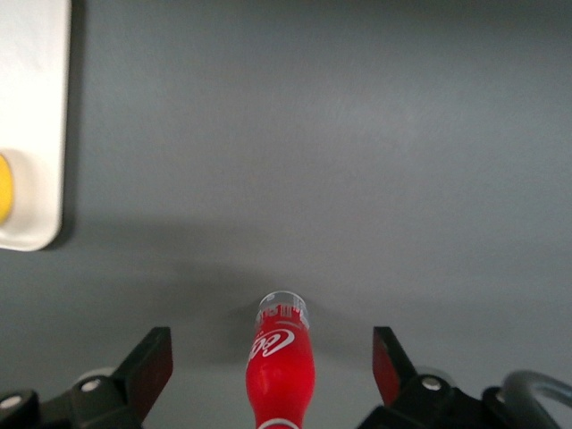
Is the bottle at (280, 366) more remote from the camera than the point at (316, 155)? Write 1 for yes and 0 for no.
0

Is the separation between the point at (230, 182) and the camera under 10 cm? Write 1 for yes and 0 for no.
0

What distance is the point at (82, 35) from the camera at?
30.2 cm

What's the camera depth reading for the point at (519, 307)?
34.3 cm

Looking at this photo, what's the depth of the point at (79, 244)?
32.8 cm

Find the depth of the point at (342, 234).
33.1 cm

Compute the depth of the point at (550, 385) in camera coordinates.
35.3 cm

